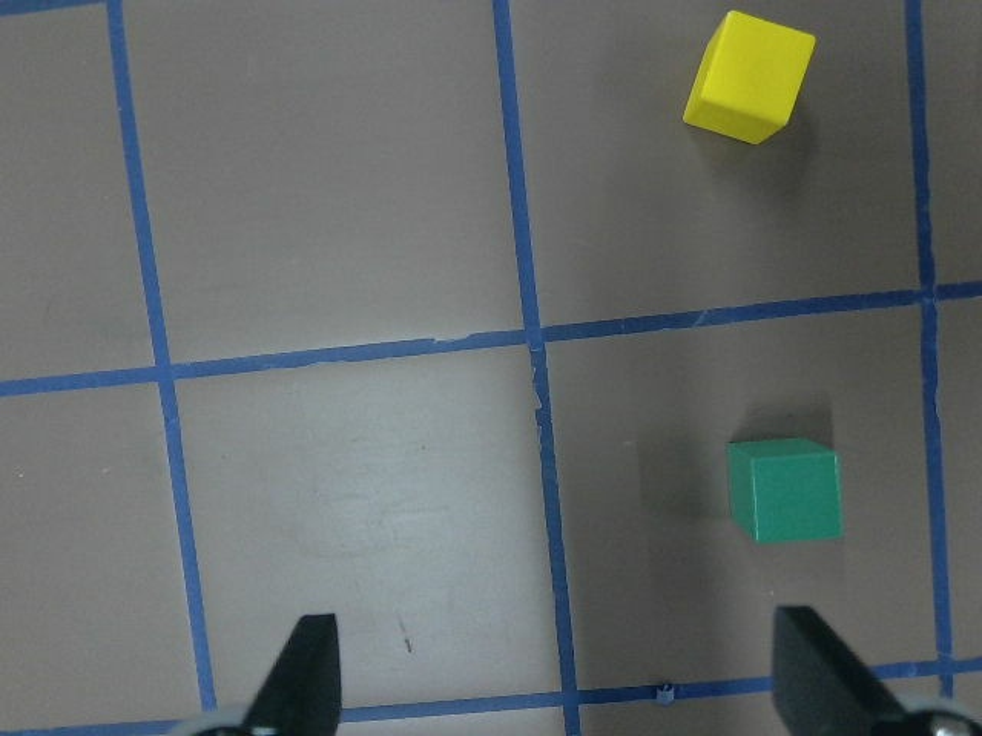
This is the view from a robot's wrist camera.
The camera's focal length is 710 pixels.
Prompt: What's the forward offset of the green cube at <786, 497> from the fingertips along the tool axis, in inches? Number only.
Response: 9.4

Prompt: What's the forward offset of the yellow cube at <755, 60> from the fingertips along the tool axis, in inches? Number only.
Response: 9.7

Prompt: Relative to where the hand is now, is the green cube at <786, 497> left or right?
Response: right

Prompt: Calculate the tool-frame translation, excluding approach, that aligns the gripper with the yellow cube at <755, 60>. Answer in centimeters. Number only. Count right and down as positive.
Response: [12.6, -19.8]

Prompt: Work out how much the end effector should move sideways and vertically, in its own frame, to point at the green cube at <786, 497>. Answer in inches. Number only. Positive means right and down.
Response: [5.9, 1.6]

